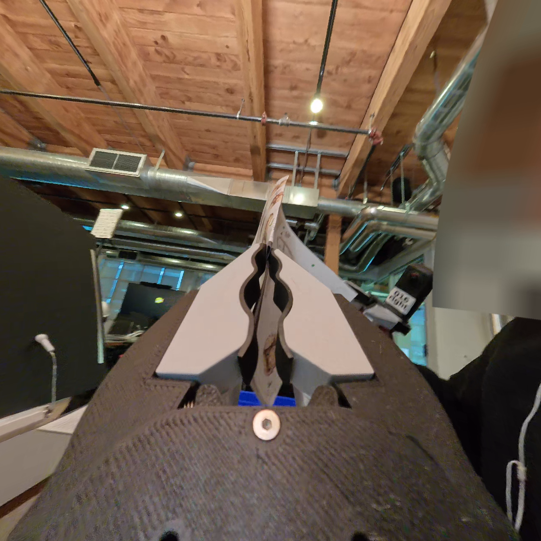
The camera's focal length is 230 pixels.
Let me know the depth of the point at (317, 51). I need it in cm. I'd say 202.5cm.
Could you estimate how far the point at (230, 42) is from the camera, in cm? It's 205.6cm away.
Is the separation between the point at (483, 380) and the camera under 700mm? yes
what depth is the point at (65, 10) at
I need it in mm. Roughly 2027mm from the viewpoint.
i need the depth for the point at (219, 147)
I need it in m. It's about 3.233m away.
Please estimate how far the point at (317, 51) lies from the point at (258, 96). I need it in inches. Best guess: 24.5in.
